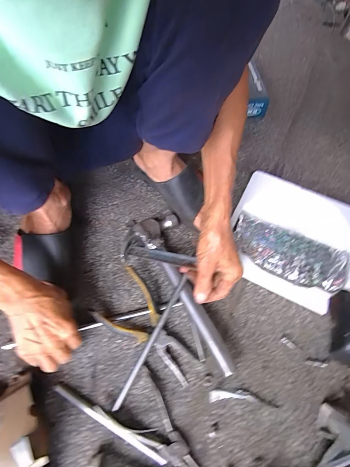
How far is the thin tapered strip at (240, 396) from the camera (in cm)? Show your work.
Edge pixels: (209, 400), (278, 406)
Actual span parallel to the image plane ~ 10.1 cm
Apparent span = sqrt((278 - 209)**2 + (406 - 400)**2) = 69 px
Focal length ~ 280 px
Depth = focal length * actual span / apparent span = 280 * 10.1 / 69 = 41.0 cm
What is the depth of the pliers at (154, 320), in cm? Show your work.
Edge pixels: (126, 265), (185, 387)
Actual span parallel to the image plane ~ 21.2 cm
Apparent span = sqrt((185 - 126)**2 + (387 - 265)**2) = 136 px
Depth = focal length * actual span / apparent span = 280 * 21.2 / 136 = 43.6 cm
